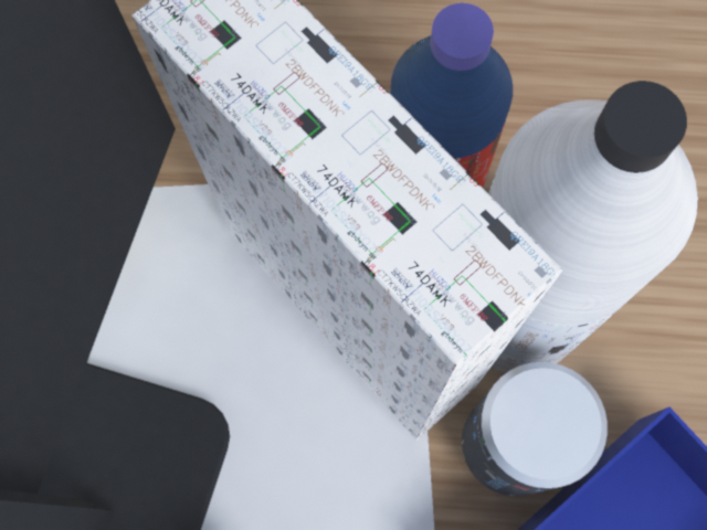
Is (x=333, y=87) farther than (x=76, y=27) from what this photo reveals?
No

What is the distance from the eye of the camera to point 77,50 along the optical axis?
1.417ft

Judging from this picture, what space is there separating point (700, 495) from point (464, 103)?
30.1 cm

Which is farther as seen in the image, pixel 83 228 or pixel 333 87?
pixel 83 228

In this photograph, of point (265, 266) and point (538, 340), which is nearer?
point (538, 340)

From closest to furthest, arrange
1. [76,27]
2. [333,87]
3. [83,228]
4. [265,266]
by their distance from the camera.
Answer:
1. [333,87]
2. [76,27]
3. [83,228]
4. [265,266]

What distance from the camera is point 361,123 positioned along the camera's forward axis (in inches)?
14.68

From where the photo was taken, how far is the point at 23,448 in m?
0.504

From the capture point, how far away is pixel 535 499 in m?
0.620

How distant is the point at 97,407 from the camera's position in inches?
24.75

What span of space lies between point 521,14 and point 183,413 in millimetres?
370

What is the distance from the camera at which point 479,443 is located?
53.4cm

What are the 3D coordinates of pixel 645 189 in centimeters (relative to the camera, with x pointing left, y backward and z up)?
(-11.3, -37.7, 2.9)

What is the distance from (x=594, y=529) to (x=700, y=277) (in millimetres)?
183

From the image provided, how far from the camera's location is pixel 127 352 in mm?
648

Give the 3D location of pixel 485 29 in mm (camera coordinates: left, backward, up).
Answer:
(-64, -476, 115)

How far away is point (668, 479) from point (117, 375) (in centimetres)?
35.9

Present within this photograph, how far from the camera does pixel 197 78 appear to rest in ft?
1.242

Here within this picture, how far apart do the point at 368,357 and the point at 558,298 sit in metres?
0.127

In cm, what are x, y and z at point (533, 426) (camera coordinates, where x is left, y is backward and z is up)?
(-9.4, -51.2, -8.5)

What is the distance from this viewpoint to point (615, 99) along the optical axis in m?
0.355

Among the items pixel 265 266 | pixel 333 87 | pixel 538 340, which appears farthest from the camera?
pixel 265 266

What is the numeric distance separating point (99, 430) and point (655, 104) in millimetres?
417
